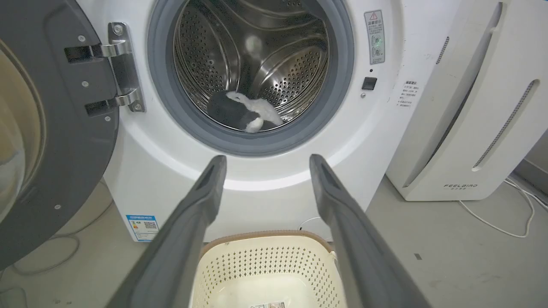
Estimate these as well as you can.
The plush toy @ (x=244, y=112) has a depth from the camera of 0.503 metres.
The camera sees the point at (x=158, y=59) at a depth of 0.331 metres.
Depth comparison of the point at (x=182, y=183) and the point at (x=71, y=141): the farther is the point at (x=182, y=183).
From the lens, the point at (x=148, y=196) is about 0.463 metres away.
